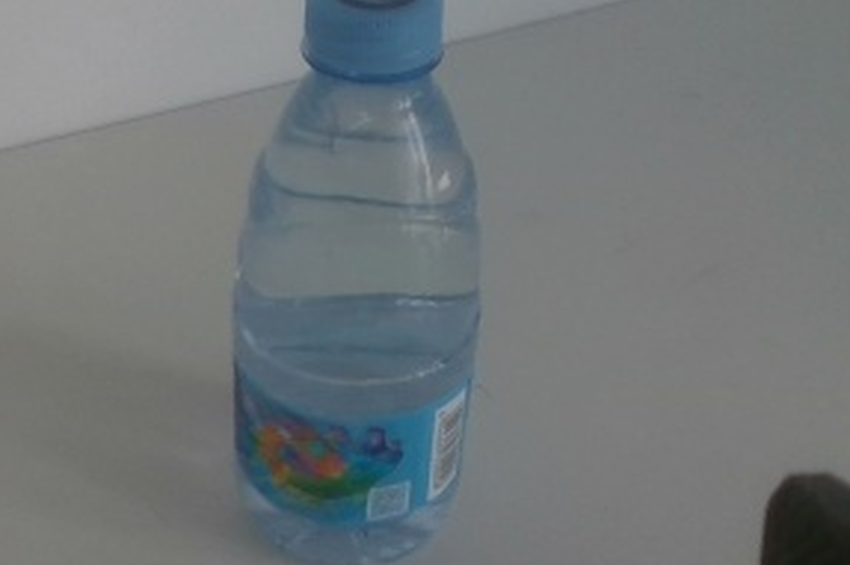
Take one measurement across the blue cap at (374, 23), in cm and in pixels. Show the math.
Real span ≈ 3.1 cm
Opposite edges: (305, 19), (441, 27)
Span in pixels = sqrt((441 - 305)^2 + (27 - 19)^2) = 136 px
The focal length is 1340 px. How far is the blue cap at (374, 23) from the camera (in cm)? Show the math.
Distance from the camera = focal length * real span / span in pixels = 1340 * 3.1 / 136 = 30.5 cm
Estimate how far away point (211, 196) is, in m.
0.56
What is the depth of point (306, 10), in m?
0.31
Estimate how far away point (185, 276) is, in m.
0.51
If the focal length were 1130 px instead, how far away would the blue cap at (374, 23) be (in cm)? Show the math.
Distance from the camera = focal length * real span / span in pixels = 1130 * 3.1 / 136 = 25.8 cm
